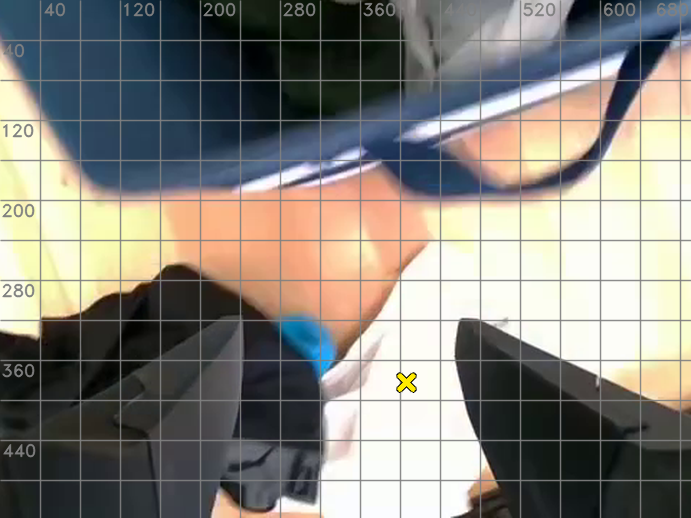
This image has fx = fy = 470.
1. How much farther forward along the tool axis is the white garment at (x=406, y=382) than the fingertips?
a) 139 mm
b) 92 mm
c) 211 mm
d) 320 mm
c
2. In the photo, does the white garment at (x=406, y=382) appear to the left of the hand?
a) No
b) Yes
a
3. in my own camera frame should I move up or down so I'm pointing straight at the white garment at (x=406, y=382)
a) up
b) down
b
